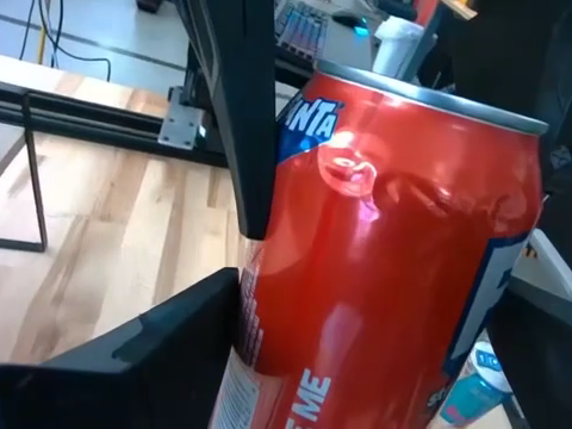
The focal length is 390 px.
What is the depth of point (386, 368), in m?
0.08
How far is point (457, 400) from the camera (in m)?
0.33
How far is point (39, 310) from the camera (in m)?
0.35
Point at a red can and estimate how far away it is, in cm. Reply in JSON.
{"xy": [405, 204], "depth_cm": 6.8}
